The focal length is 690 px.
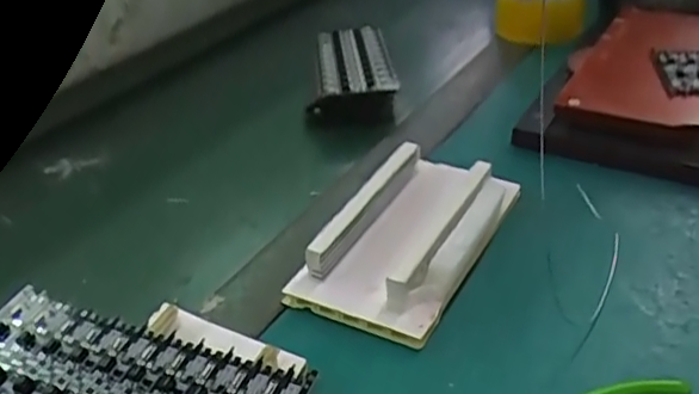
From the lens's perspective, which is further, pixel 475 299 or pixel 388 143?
pixel 388 143

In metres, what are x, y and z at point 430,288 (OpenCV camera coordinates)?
(0.047, 0.053, 0.399)

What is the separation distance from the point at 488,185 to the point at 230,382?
0.23 meters

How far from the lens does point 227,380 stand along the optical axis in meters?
0.30

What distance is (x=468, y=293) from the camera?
0.43 meters

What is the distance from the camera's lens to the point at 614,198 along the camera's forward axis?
0.49 metres

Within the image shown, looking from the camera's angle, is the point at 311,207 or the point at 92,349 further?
the point at 311,207

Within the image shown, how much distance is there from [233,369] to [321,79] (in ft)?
1.22

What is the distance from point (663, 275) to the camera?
425mm

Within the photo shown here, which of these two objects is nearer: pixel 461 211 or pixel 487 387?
pixel 487 387

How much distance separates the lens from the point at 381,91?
24.59 inches

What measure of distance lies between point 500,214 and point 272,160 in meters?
0.21

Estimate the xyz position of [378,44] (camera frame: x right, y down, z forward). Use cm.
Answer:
(3.0, -15.7, 71.0)

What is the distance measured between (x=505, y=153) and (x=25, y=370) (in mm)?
415

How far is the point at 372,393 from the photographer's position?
1.191 ft

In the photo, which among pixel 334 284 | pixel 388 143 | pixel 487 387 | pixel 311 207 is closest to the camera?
pixel 487 387

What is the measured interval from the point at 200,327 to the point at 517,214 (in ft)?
0.77

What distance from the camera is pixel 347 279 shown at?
41.9 centimetres

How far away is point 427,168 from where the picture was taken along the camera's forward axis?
0.52m

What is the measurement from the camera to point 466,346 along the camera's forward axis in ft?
1.28

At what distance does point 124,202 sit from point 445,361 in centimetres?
32.1

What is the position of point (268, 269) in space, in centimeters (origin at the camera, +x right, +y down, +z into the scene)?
(-5.4, 4.9, 46.4)

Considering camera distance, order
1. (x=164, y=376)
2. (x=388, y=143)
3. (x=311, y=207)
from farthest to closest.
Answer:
(x=388, y=143)
(x=311, y=207)
(x=164, y=376)
